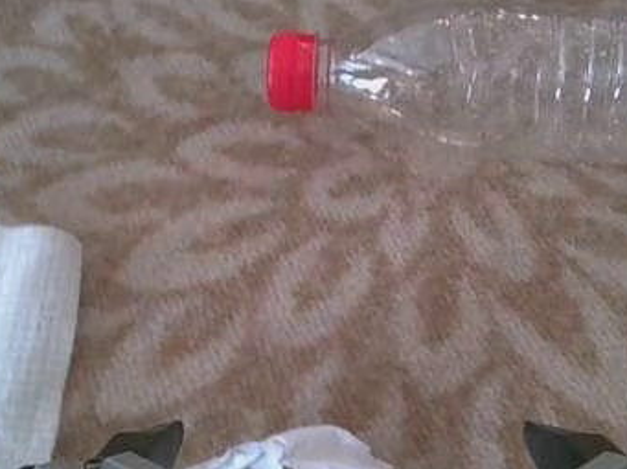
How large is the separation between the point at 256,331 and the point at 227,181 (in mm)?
74

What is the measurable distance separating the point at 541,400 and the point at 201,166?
0.551 ft

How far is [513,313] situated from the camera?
0.271 metres

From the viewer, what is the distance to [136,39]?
14.15 inches

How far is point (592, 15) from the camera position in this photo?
0.916 ft

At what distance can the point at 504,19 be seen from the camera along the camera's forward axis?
0.937ft

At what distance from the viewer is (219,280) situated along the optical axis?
280 mm

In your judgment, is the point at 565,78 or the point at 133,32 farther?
the point at 133,32

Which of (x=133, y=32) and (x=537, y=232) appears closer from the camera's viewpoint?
(x=537, y=232)

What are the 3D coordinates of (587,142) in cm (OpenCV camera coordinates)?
(11.2, -3.7, 29.5)

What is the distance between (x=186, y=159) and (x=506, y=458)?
180mm

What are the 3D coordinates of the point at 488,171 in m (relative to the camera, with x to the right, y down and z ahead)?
(0.075, -0.027, 0.311)

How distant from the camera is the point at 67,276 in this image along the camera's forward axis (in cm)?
27.2

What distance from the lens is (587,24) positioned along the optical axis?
10.89 inches

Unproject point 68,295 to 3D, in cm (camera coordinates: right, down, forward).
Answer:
(-9.2, 2.3, 26.9)

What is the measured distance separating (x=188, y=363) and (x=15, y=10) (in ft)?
0.734

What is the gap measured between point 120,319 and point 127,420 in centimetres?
4.1

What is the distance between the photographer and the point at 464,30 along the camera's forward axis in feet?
0.944

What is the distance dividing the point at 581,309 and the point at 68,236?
200mm

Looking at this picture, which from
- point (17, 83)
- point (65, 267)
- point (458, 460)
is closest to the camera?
point (458, 460)

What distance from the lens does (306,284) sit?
0.279 m

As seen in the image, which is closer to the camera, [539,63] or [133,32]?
[539,63]

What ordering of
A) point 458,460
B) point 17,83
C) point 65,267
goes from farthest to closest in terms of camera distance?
1. point 17,83
2. point 65,267
3. point 458,460
